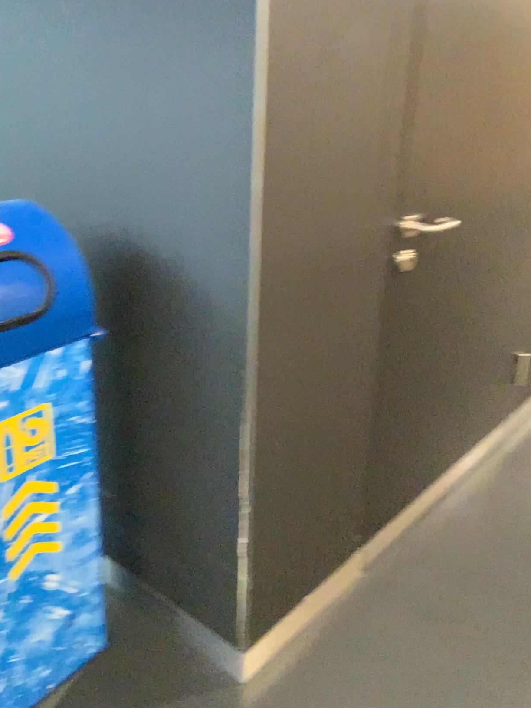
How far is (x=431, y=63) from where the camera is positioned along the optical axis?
5.14ft

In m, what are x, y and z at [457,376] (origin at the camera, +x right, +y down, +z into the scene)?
(0.60, 0.07, 2.19)

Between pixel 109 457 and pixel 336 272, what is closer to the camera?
pixel 336 272

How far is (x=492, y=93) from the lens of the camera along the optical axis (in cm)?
186

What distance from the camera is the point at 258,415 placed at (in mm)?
1404

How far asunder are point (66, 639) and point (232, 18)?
137 centimetres

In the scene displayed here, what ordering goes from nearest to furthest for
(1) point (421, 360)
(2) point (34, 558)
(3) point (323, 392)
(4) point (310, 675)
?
(2) point (34, 558) < (3) point (323, 392) < (4) point (310, 675) < (1) point (421, 360)

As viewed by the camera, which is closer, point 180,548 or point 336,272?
point 336,272

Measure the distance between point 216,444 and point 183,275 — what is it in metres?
0.37

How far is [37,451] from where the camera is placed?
4.51 feet

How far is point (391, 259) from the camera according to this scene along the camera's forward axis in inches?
65.6

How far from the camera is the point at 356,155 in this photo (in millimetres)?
1429

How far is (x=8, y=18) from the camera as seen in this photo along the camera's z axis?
155 cm

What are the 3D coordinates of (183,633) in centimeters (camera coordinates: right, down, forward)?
(-21, 72, 178)

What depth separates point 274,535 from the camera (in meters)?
1.59

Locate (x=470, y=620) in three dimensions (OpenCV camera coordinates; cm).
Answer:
(55, 71, 187)

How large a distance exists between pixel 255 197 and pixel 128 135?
358 millimetres

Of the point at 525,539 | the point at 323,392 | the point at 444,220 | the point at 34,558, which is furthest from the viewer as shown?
the point at 525,539

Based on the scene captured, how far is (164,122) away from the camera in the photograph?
1324 millimetres

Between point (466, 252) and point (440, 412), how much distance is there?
502mm

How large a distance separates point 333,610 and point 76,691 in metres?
0.69

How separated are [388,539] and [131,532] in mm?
807

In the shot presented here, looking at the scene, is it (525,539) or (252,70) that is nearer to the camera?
(252,70)
